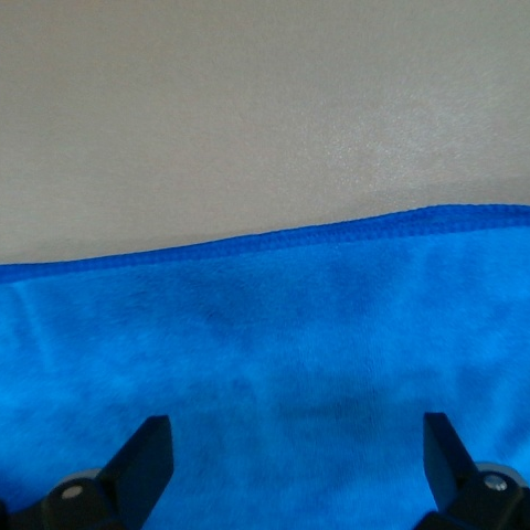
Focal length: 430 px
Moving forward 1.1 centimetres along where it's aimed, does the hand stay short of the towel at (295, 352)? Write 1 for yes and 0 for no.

1

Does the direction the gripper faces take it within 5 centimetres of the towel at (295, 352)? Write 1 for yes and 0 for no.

1

